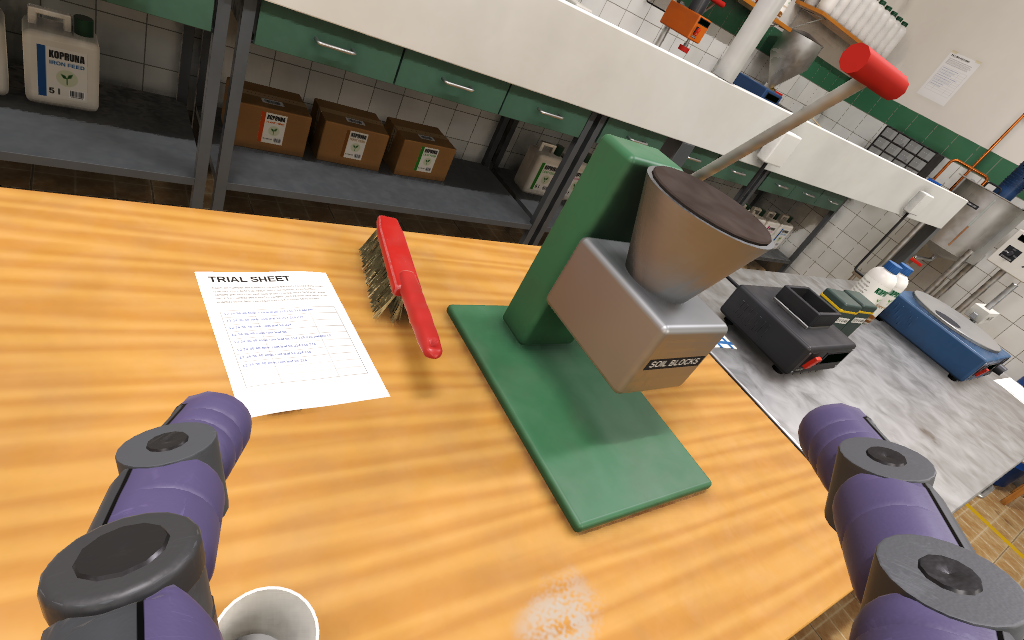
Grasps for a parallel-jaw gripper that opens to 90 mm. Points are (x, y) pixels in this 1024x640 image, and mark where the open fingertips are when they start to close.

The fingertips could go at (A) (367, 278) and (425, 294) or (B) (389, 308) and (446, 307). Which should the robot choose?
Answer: A

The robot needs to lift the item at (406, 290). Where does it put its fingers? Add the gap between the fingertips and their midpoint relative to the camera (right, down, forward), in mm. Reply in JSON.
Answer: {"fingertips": [[370, 289], [426, 288]], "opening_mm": 77, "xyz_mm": [-138, -38, 675]}

